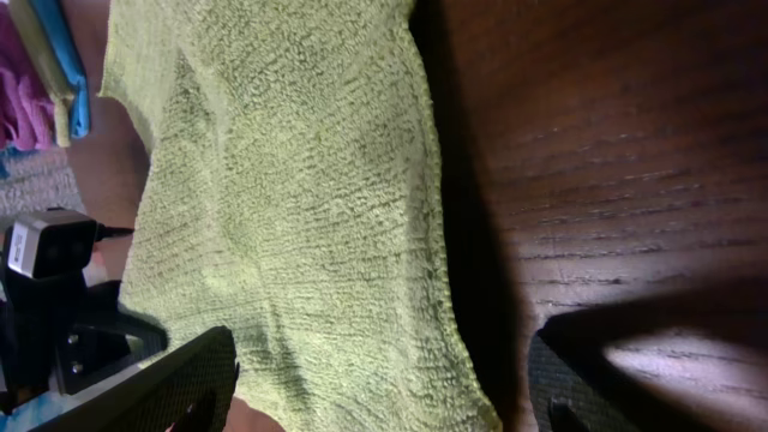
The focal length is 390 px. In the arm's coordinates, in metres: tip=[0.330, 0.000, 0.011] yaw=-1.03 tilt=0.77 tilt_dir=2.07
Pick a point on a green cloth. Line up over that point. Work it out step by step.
Green cloth: pixel (270, 89)
Going straight down, the gripper lands at: (422, 325)
Gap right in the image ≈ -0.077 m
Gap up in the image ≈ 0.057 m
Image right, in the arm's axes = (cos(yaw), sin(yaw)) = (cos(-1.03), sin(-1.03)) = (0.515, -0.857)
Image up, in the arm's axes = (-sin(yaw), cos(yaw)) = (0.857, 0.515)
Move = gap right × image right + gap up × image up = -0.077 × (0.515, -0.857) + 0.057 × (0.857, 0.515) = (0.009, 0.095) m
Target = tip + move = (0.330, 0.000) + (0.009, 0.095) = (0.339, 0.095) m
Distance to move = √(0.009² + 0.095²) = 0.095 m
Lined up before moving (within 0.02 m)? 0.095 ≥ 0.02, so no
